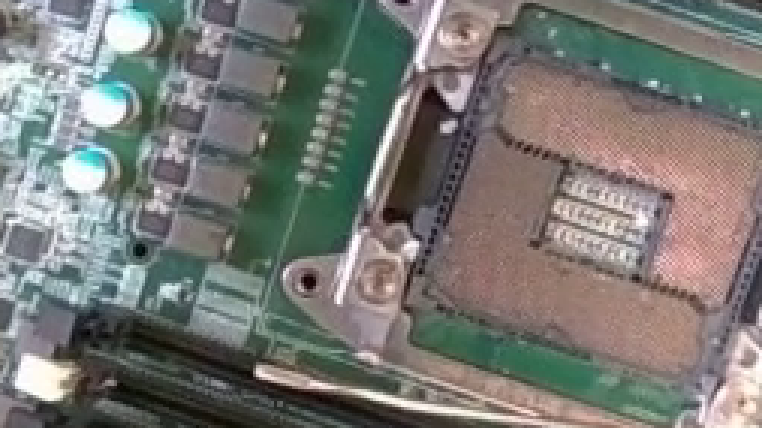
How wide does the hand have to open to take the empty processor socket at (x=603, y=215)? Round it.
Probably around 6cm.
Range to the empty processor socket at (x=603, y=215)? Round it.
Maybe 22cm.
